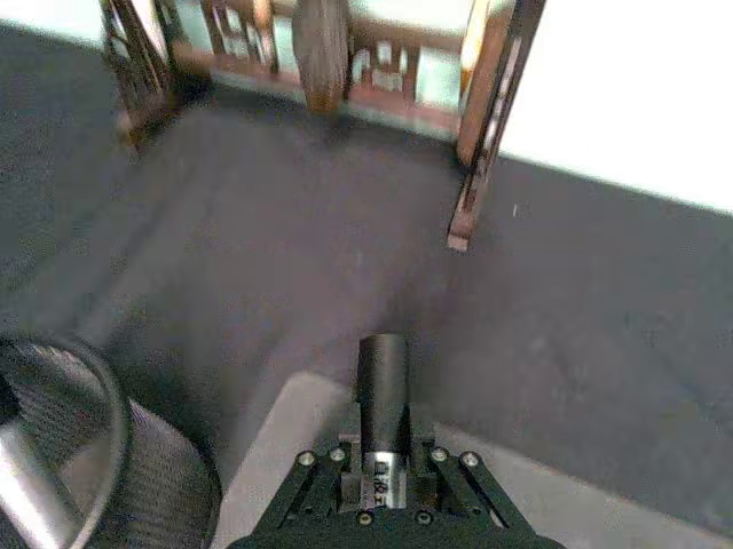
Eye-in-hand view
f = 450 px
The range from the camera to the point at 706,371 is 24 centimetres.
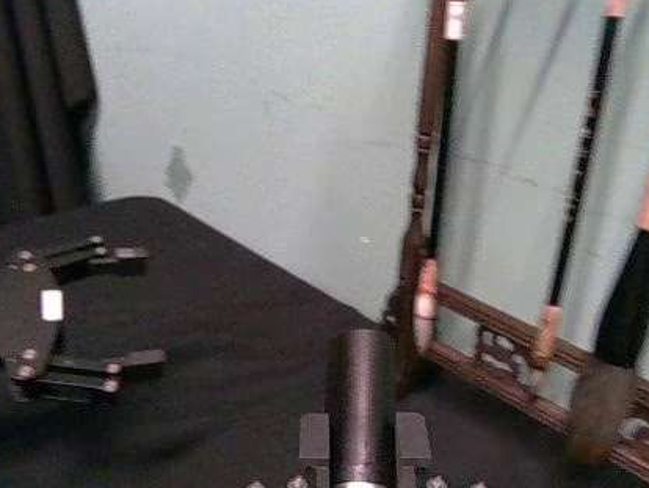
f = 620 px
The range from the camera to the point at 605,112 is 36 centimetres.
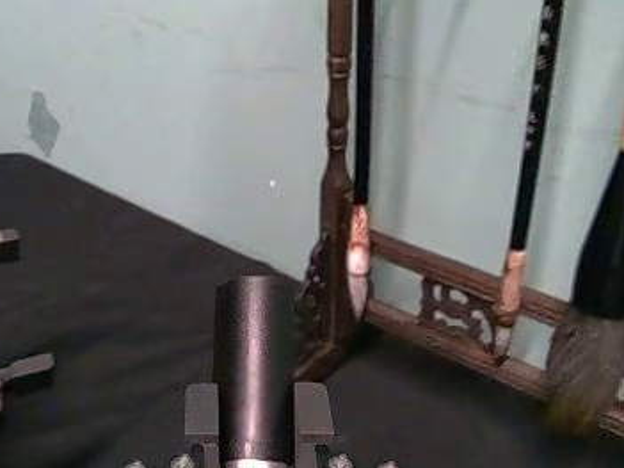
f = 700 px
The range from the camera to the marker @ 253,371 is 16 centimetres.
